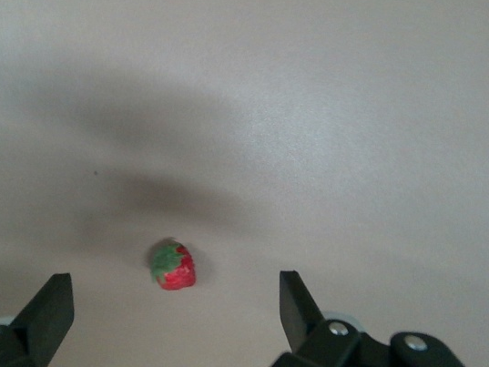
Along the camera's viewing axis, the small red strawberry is 248mm out.
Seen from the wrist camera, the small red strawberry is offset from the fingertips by 8mm left.
